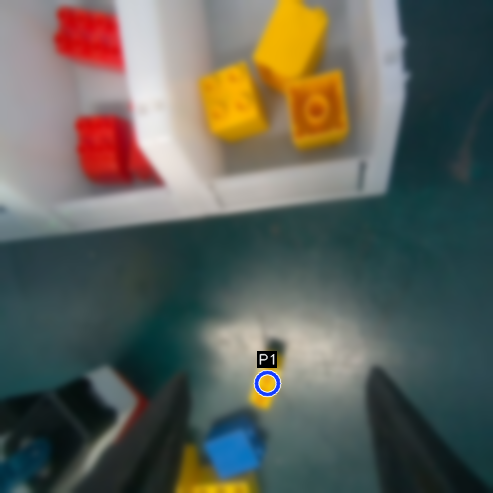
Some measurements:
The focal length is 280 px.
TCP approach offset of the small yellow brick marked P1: 7.5 cm.
